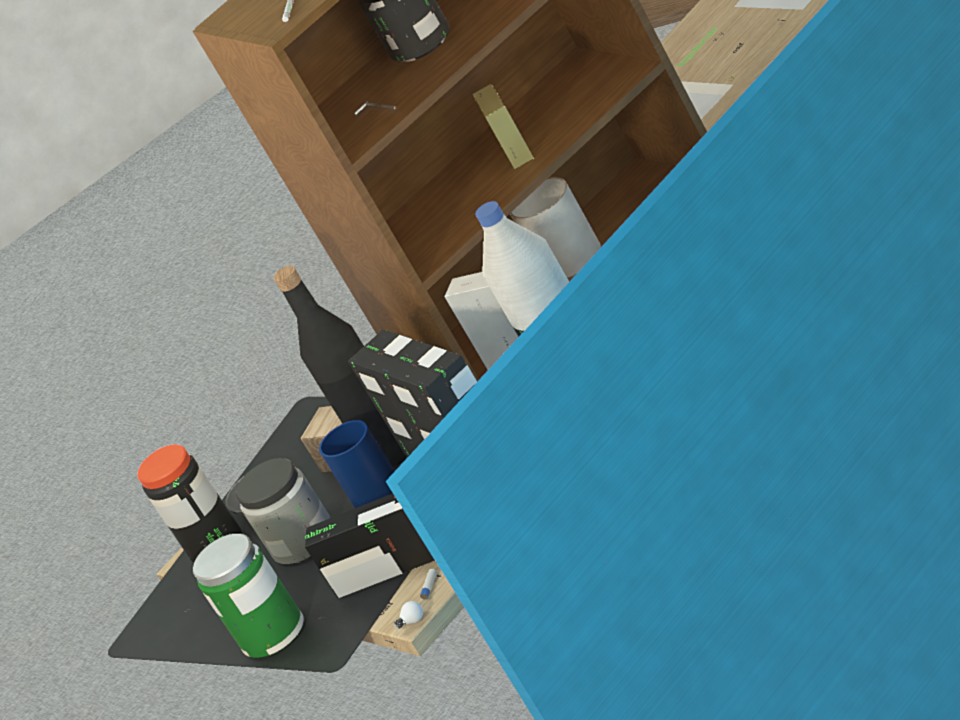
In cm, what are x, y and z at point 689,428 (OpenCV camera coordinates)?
(24.8, 8.1, 393.1)

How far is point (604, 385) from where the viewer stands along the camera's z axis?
3.830 meters

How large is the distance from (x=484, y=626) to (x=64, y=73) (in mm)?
3967

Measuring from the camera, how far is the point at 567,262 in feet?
14.380

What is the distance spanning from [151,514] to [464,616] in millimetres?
957

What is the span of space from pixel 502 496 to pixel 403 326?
57.6 cm

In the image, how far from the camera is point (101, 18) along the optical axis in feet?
24.561

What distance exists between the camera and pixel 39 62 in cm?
745.2

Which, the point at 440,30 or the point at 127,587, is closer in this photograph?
the point at 440,30

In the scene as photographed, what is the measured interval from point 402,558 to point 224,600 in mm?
223

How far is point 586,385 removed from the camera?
381.1cm

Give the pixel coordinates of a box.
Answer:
(366,546)

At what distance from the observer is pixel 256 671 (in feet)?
18.890

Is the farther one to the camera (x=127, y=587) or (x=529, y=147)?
(x=127, y=587)

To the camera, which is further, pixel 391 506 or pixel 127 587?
pixel 127 587

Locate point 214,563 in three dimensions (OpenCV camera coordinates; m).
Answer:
(-0.320, 0.245, 4.002)

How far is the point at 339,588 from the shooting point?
4068 millimetres

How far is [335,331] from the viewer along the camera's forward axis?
4.162m
